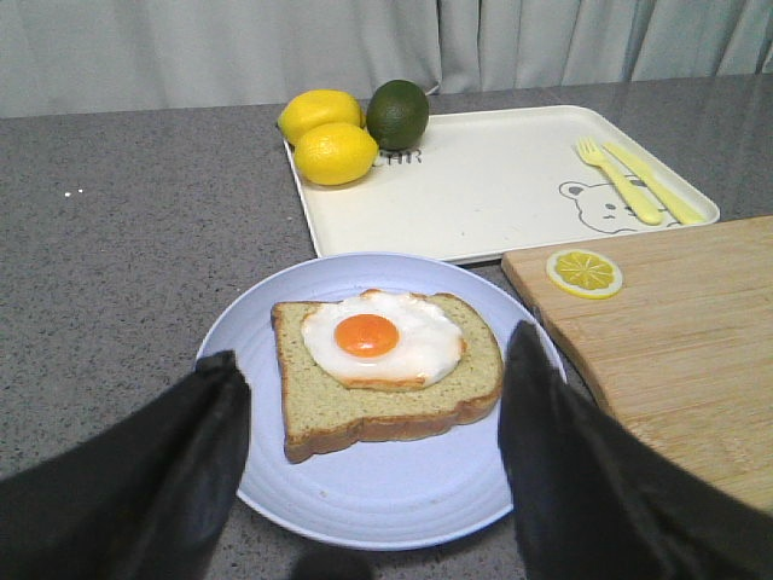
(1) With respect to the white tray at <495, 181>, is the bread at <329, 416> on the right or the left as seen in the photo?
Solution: left
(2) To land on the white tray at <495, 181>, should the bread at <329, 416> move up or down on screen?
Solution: up
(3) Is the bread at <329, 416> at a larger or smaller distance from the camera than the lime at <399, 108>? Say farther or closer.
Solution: closer
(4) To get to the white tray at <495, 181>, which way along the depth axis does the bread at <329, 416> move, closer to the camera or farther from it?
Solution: farther
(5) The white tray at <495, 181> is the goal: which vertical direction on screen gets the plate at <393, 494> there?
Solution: up
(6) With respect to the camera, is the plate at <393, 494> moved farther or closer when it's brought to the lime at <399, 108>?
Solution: farther
